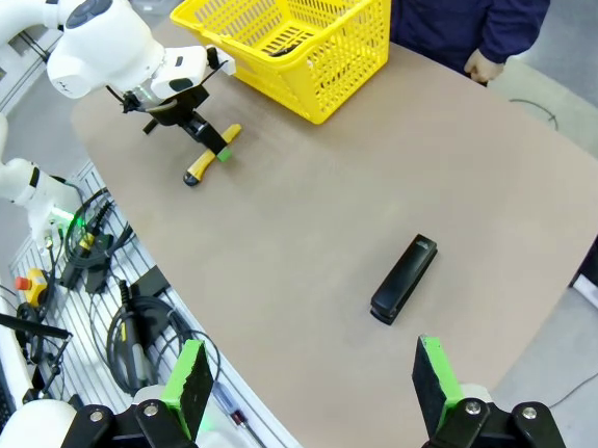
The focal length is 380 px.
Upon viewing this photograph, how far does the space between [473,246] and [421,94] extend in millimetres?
270

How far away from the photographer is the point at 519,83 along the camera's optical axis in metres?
1.435

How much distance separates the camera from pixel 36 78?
125.19 inches

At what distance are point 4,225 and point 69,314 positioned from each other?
215.9 cm

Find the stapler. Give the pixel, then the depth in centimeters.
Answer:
(404, 279), 43.7 centimeters

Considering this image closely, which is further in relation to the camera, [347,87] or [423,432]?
[347,87]

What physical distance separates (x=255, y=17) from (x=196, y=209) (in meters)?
0.410

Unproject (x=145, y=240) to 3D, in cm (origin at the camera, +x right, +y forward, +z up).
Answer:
(-30.9, 71.9, -3.2)

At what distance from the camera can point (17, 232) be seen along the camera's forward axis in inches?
80.67

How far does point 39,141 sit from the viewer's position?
2553 millimetres

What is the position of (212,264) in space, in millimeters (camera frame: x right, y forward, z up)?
(-147, 634, -69)

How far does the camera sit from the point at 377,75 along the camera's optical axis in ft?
2.054

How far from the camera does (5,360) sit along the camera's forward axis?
66.7cm

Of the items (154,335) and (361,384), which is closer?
(361,384)

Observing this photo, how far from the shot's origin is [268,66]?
47.7cm

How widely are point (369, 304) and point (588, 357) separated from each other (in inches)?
37.25

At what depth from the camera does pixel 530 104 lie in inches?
54.53

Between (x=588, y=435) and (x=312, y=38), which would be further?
(x=588, y=435)
